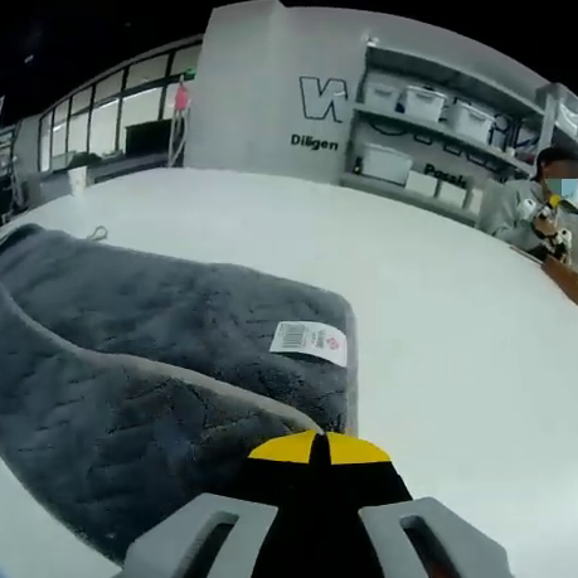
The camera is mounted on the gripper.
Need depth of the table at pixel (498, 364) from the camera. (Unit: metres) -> About 0.194 m
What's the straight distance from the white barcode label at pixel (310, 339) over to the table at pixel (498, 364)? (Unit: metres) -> About 0.174 m
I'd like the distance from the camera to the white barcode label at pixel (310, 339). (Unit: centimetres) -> About 17.4 cm
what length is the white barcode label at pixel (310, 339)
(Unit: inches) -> About 1.9 in
